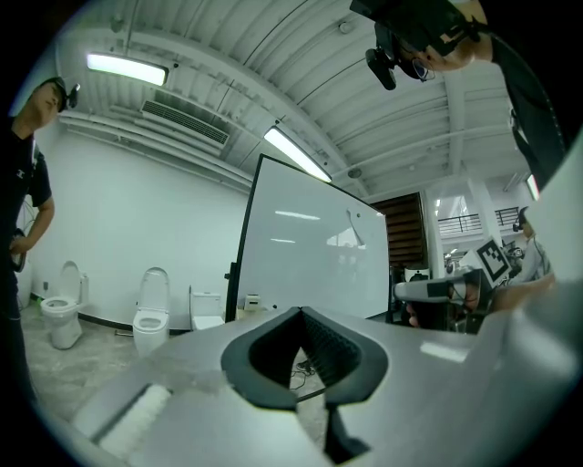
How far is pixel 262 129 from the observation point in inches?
60.96

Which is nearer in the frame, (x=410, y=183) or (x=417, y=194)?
(x=410, y=183)

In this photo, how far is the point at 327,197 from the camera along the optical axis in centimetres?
84.7

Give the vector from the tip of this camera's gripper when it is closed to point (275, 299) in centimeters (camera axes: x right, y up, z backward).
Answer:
(-8.9, -24.0, -47.9)

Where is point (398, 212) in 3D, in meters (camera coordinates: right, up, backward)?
(2.437, 0.540, -2.710)

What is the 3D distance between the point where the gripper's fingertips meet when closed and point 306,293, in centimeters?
60.9

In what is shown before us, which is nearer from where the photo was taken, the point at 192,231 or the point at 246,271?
the point at 246,271

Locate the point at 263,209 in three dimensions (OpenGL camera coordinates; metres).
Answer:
(-0.141, 0.124, -0.638)

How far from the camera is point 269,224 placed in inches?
25.12

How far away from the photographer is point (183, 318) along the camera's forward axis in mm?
1727

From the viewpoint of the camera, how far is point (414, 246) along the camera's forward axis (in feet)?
8.61

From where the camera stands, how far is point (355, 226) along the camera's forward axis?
93.0cm

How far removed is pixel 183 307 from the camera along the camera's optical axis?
5.785 ft

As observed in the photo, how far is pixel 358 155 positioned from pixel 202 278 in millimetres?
3178

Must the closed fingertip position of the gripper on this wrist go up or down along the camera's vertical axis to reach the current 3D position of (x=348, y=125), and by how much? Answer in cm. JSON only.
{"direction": "up", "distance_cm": 138.8}

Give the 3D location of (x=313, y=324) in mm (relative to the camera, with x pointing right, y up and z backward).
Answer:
(14, -60, -82)

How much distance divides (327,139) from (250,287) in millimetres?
1899

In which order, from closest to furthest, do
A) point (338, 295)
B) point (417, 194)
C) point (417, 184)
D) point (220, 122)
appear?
point (338, 295) → point (220, 122) → point (417, 184) → point (417, 194)

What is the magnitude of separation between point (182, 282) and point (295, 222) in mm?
2284

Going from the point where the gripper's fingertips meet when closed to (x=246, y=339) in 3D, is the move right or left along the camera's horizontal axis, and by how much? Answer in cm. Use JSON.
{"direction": "left", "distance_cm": 3.1}

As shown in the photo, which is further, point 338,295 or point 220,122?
point 220,122

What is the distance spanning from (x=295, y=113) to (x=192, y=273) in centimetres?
270.1

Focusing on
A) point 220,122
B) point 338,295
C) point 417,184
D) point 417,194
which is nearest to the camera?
point 338,295

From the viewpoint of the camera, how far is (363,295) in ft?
2.84

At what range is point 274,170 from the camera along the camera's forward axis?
704 mm

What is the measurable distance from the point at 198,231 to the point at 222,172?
3.458ft

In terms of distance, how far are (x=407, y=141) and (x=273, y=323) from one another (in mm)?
2363
